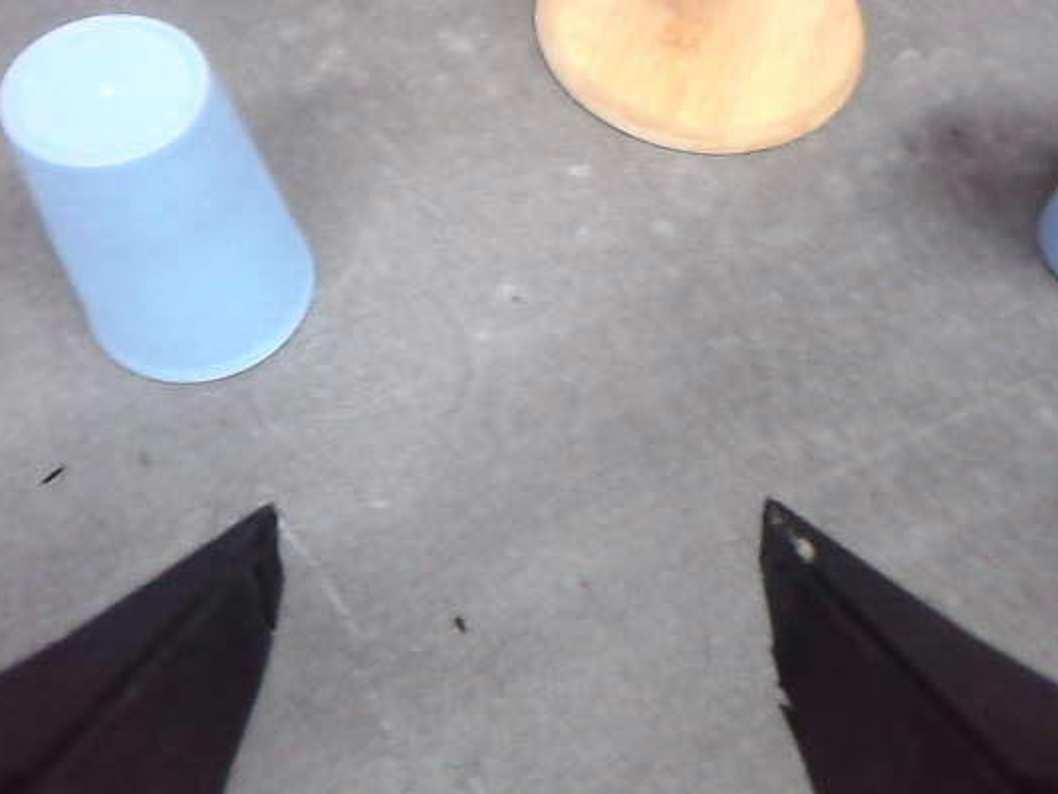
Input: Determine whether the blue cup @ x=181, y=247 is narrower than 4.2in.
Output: yes
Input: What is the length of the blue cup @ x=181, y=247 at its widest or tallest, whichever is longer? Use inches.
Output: Looks like 5.0in.
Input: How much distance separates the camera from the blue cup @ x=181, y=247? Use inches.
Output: Roughly 11.0in.
